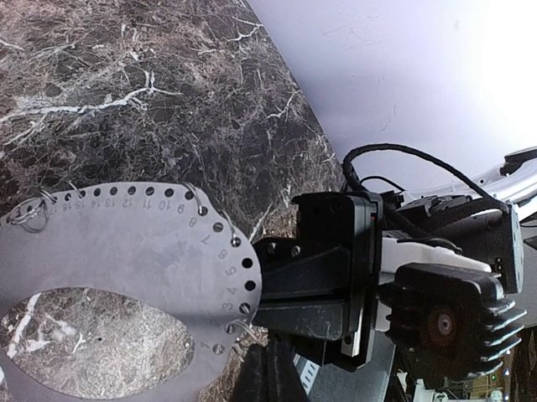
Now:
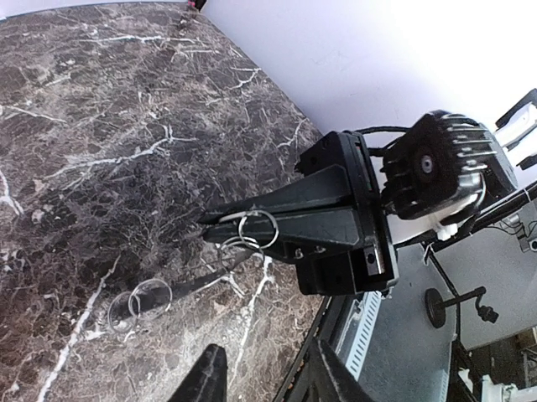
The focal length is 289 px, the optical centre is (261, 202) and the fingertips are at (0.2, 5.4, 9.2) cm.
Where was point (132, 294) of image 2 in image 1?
[85, 291]
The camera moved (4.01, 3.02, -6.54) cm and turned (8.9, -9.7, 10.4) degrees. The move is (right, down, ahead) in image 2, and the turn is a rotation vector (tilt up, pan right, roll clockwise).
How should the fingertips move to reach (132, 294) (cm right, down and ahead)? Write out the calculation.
In image 1: (85, 291)
Lens distortion: too large to triangulate
Depth by eye ≈ 26.0 cm
Right of the camera ≈ -12.9 cm
Down from the camera ≈ 9.3 cm
Offset = (right, down, depth) - fingertips = (-12.9, 9.3, 26.0) - (0.2, 5.4, 9.2) = (-13.1, 3.9, 16.8) cm
Is that point where the fingertips would close? no
